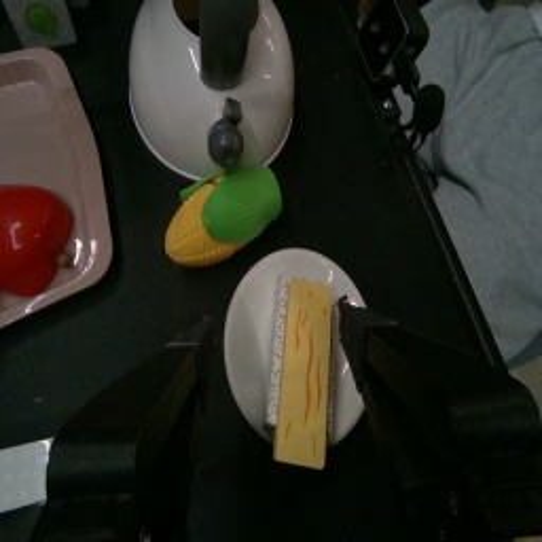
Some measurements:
Which one is deeper in the image, pixel x=7, y=233 or pixel x=331, y=111?
Answer: pixel x=331, y=111
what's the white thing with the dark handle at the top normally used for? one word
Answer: Boiling
I'd like the distance from the camera to the toy corn at x=225, y=217. Measure in m. Number only.
Answer: 0.183
what is distance between the toy corn at x=225, y=217 and pixel x=197, y=219
Measure in m. Number only.
Answer: 0.016
Say how much deeper pixel x=66, y=79 sits than pixel x=197, y=219. Measure in m. Number only.
Answer: 0.037
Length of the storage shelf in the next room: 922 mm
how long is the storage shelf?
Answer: 922 mm
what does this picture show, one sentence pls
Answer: A wrist camera view of a gripper around a streaked yellow block on a white plate, with toy food, a tray and a kettle on a black table.
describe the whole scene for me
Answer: A gripper's dark jaws sit on either side of a yellow block with reddish streaks on a small white plate, all on a black tabletop. Beyond it are a toy corn cob and a white kettle with a dark handle, and on the left is a pale pink tray holding a shiny red toy fruit or vegetable. Someone in grey clothing is partly visible at the right edge.
